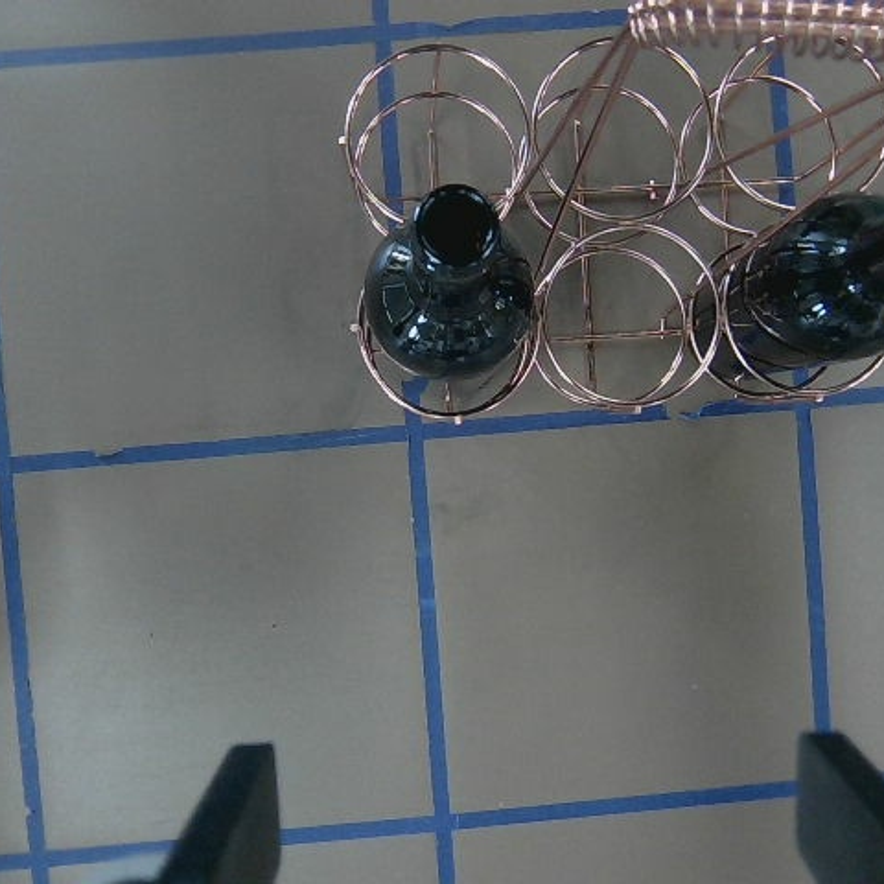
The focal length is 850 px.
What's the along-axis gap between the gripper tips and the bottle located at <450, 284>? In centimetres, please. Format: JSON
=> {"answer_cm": 13.0}
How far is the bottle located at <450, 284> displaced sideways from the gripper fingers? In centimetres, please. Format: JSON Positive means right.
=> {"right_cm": -1.8}
